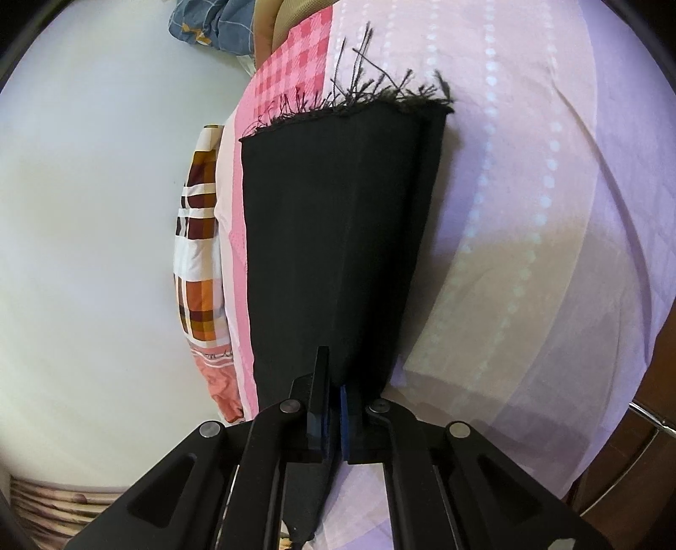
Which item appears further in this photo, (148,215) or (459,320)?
(148,215)

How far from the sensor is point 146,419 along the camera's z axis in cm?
77.6

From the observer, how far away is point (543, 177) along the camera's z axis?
4.3 centimetres

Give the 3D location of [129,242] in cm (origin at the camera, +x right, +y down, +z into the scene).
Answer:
(-58.1, -11.9, 54.5)

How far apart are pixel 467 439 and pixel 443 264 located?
0.055 metres

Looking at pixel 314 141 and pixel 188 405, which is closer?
pixel 314 141

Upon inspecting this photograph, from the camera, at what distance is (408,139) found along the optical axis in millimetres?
67

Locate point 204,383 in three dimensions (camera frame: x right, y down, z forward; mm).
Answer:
(-508, 375, 848)

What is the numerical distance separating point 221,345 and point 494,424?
683mm

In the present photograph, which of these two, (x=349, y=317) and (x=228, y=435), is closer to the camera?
(x=228, y=435)

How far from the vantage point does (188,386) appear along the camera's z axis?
82.1 centimetres

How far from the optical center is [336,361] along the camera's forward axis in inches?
4.03

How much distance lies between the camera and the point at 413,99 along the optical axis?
0.207 feet

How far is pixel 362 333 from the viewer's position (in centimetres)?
9.7

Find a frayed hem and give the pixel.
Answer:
(359, 106)

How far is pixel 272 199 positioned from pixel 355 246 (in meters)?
0.107

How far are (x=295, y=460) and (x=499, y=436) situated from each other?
0.221 feet

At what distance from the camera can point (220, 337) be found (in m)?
0.624
